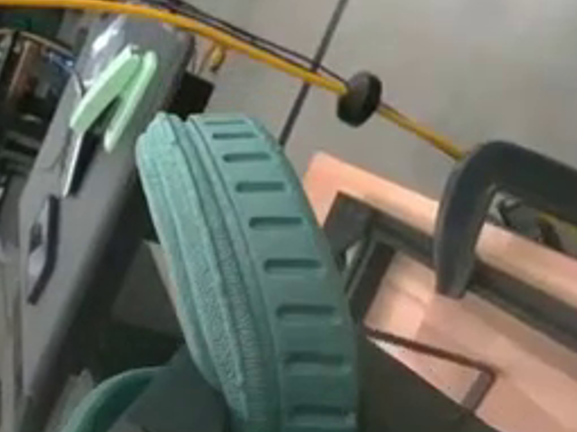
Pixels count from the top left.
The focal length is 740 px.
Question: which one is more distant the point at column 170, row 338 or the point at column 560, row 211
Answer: the point at column 170, row 338

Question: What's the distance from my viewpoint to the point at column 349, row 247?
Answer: about 594 mm

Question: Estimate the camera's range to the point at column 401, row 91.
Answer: about 2242 mm

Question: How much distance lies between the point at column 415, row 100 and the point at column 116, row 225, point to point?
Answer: about 1534 mm

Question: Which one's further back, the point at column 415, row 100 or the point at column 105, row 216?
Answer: the point at column 415, row 100

